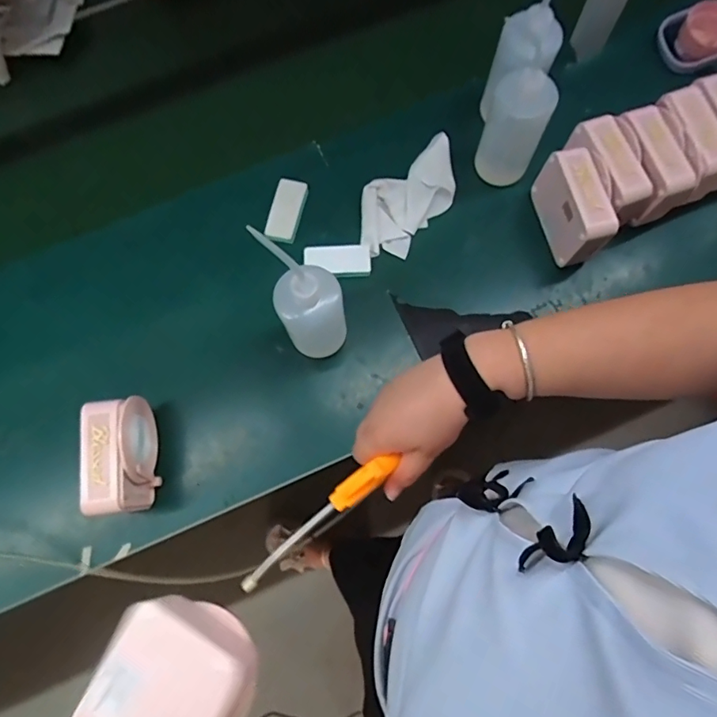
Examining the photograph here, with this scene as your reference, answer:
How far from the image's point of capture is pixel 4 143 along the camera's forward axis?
92.8cm

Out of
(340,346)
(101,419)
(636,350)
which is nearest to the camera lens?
(636,350)

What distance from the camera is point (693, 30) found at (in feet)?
2.407

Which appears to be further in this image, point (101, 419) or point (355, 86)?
point (355, 86)

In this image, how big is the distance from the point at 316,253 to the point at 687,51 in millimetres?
635

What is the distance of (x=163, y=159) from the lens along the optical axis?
3.244 feet

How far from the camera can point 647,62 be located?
0.751 meters

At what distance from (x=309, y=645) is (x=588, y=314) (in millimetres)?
1174

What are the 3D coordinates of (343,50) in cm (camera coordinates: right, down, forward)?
(-2.6, -51.2, 83.8)

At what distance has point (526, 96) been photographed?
59.2cm

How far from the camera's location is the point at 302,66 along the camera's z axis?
0.876 meters

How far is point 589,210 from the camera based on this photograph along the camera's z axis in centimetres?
61.4

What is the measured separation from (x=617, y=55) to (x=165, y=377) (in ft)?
2.751

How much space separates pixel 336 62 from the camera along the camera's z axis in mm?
857

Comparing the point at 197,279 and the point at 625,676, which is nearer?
the point at 625,676

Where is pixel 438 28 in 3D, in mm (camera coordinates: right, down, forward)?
(116, -478, 731)

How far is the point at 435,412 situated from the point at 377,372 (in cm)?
26.6

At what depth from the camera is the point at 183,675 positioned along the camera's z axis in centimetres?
35.8

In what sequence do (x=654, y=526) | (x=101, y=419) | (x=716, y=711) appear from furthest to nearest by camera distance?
(x=101, y=419) → (x=654, y=526) → (x=716, y=711)

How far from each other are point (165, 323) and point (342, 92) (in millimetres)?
522

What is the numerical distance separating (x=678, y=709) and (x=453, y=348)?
0.911 feet

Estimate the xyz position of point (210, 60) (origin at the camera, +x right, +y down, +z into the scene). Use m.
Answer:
(-0.260, -0.521, 0.883)
